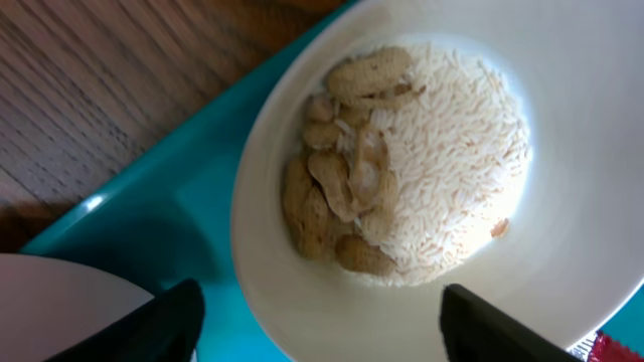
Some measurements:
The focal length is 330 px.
If I wanted my jaws lined up with the white bowl at (557, 275), how far would I slide sideways, in centimetres? Answer: Right 8.0 centimetres
How much should the hand move in the plane at right angles to the fingers to point right at the teal tray at (146, 231), in centimetres? Answer: Left 6.5 centimetres and up 0.2 centimetres
Compute the depth of the teal tray at (146, 231) in camera coordinates. Give it in centimetres. Answer: Roughly 12.1 centimetres
how far do I still have to push forward to be even with the white bowl at (557, 275)
Give it in centimetres. Answer: Roughly 1.3 centimetres
